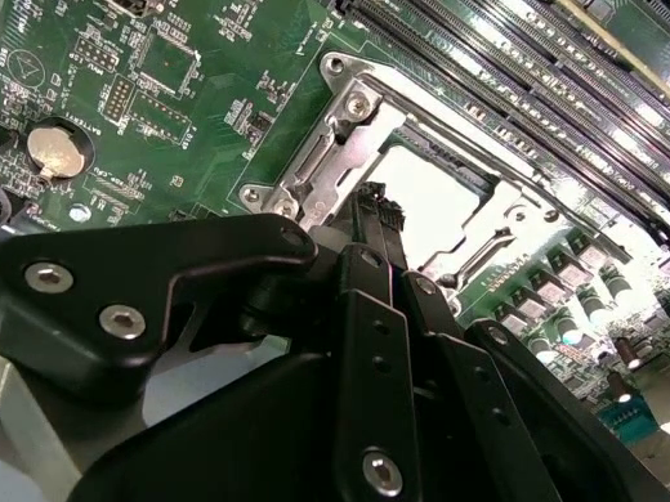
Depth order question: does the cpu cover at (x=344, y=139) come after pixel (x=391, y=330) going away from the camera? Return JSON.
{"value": true}
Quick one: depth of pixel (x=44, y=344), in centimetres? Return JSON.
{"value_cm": 7}
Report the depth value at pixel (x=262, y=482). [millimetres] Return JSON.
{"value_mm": 63}
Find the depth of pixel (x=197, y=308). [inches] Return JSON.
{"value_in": 4}
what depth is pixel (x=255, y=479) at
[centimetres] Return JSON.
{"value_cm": 6}
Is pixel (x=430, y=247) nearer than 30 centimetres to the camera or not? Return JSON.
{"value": true}
